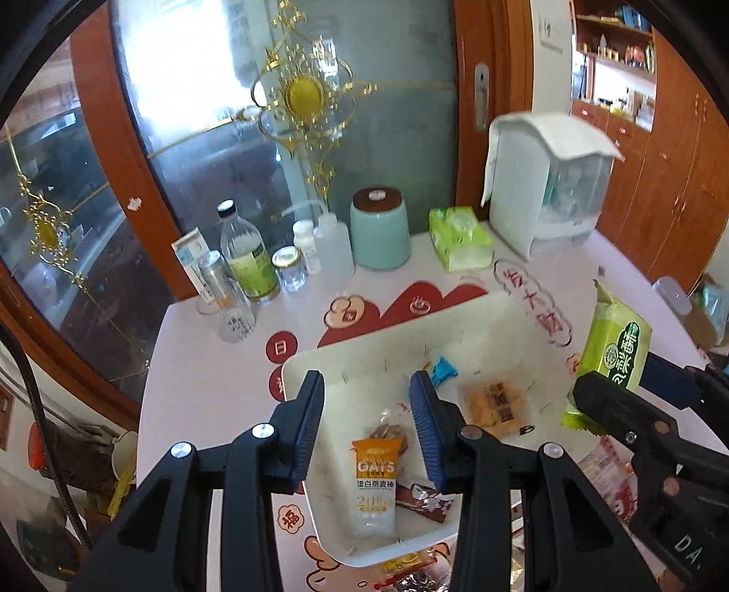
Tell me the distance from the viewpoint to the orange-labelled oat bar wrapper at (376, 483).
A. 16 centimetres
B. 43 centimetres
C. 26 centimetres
C

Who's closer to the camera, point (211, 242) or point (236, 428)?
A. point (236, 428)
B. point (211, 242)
A

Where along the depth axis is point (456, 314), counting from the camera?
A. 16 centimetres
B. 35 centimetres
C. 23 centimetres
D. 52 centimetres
B

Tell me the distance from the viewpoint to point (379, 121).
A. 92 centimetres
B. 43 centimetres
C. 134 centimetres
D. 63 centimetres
B

